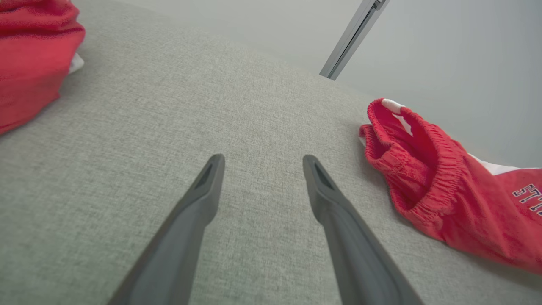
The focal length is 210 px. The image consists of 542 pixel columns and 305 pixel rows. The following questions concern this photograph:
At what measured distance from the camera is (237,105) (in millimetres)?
202

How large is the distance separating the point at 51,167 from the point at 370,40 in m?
0.704

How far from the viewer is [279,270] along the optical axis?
4.67 inches

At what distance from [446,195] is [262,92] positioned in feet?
0.624

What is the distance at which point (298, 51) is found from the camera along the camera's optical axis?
0.613 metres

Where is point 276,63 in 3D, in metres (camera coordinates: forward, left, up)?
(0.312, -0.009, 0.125)

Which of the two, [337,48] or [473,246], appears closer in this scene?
[473,246]

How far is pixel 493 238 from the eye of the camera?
0.477 ft

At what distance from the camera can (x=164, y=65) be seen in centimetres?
20.7

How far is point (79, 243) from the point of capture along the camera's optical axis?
9.6cm

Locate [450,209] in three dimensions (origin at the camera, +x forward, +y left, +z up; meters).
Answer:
(0.156, -0.140, -0.050)

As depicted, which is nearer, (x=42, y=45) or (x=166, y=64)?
(x=42, y=45)

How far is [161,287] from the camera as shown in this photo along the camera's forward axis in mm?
53

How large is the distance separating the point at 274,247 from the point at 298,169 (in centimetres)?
6.6

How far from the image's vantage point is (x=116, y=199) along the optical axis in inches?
4.48

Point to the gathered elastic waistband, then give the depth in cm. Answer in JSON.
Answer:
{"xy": [444, 169], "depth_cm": 15.6}

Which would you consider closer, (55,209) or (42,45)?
(55,209)

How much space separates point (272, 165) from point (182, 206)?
3.89 inches
